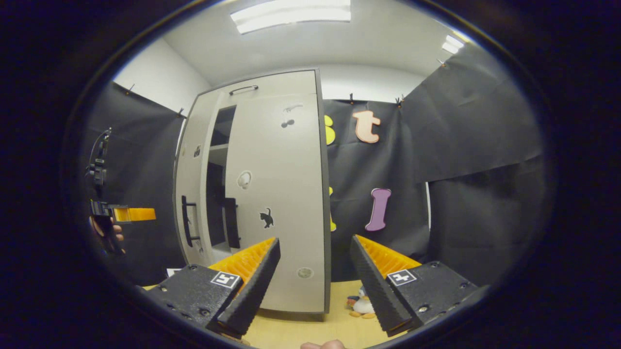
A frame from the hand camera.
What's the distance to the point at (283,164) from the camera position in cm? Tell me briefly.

Roughly 37.9 cm.

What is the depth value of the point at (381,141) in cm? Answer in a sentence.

That's 93.1 cm.

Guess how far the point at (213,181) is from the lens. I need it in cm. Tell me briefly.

Depth: 60.8 cm.

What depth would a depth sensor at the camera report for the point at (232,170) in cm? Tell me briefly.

About 38.6 cm from the camera.

